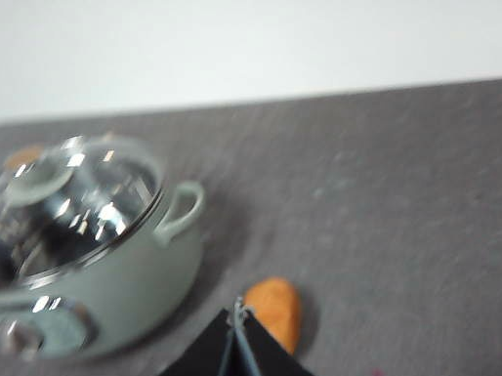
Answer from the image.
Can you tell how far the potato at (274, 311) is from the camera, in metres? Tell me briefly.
Estimated at 0.390 metres.
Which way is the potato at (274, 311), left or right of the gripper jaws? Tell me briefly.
Right for the potato at (274, 311).
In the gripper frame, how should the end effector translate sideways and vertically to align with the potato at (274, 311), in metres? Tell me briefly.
Move 0.032 metres right and 0.134 metres down.
